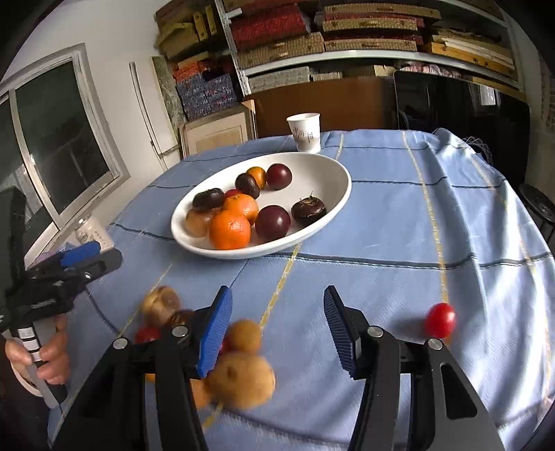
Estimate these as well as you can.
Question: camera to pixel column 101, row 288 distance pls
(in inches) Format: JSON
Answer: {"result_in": 10.2}

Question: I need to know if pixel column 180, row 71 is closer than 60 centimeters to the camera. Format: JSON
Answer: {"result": false}

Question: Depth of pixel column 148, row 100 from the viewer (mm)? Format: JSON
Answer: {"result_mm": 1105}

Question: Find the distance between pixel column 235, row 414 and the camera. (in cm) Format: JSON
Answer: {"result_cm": 11.5}

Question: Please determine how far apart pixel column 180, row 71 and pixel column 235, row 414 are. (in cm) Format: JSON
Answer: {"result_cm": 193.9}

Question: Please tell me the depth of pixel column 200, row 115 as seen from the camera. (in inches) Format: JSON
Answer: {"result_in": 55.4}

